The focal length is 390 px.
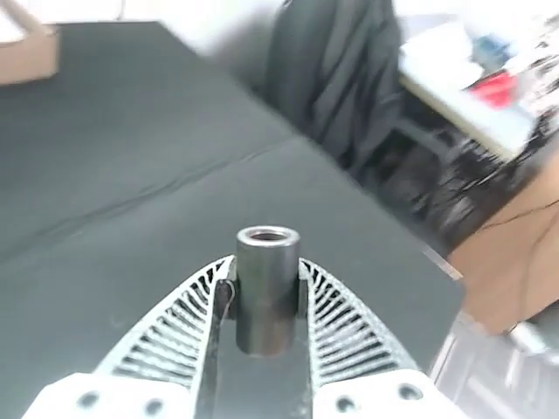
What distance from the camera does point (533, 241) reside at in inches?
55.83

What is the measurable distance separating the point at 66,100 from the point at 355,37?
63.6cm

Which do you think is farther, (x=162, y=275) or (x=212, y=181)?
(x=212, y=181)

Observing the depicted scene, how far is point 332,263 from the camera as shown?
42.5 cm

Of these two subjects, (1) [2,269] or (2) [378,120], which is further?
(2) [378,120]

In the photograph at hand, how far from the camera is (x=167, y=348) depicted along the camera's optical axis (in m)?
0.09

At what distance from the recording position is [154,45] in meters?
0.55

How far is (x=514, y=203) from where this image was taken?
1432 mm

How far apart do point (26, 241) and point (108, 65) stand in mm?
271

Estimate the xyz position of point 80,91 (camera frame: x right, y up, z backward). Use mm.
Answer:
(-231, 131, -438)

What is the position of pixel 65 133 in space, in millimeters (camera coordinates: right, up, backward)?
(-222, 76, -392)

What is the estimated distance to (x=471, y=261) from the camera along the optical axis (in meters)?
1.60

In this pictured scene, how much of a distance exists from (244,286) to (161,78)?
459mm

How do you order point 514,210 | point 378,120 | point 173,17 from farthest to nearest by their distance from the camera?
point 514,210 → point 378,120 → point 173,17

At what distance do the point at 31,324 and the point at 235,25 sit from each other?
0.68 metres

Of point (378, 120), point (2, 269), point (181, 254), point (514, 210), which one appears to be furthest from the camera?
point (514, 210)

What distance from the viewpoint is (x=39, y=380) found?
251 mm

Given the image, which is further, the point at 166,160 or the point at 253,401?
the point at 166,160

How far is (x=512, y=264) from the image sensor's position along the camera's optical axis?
148.9 centimetres

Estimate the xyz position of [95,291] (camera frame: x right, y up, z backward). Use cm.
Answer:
(-14.9, -6.2, -30.3)

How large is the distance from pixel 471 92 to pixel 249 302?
1356 mm

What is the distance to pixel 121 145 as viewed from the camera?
0.41 metres

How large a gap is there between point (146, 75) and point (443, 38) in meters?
1.13
